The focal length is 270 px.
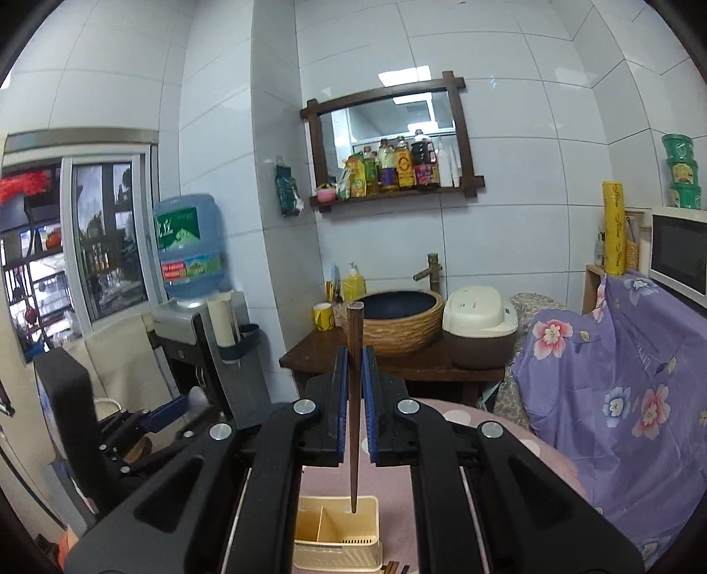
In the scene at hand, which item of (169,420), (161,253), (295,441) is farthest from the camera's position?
(161,253)

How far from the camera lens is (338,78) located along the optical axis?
1.06 m

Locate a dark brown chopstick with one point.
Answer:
(354, 335)

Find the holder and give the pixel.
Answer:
[336,559]

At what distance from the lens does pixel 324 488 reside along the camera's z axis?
41.0 cm

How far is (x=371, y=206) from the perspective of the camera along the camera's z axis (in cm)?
119.0

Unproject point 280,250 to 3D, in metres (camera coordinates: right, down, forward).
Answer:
(-0.289, -0.137, 1.036)

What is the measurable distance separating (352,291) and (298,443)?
1.17m

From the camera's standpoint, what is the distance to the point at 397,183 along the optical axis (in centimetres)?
104.6

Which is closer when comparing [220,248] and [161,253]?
[161,253]

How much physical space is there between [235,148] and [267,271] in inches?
20.10

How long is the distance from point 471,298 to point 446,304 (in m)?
0.08

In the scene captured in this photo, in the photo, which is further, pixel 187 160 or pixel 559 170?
pixel 187 160

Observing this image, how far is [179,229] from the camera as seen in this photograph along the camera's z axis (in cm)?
79.9

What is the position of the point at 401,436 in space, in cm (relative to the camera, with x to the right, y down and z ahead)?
(1.4, 4.3, 6.9)

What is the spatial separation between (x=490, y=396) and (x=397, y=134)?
110.9 centimetres

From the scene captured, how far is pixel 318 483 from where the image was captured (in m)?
0.42

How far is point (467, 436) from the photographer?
0.222ft

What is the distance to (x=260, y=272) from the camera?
98.6 centimetres
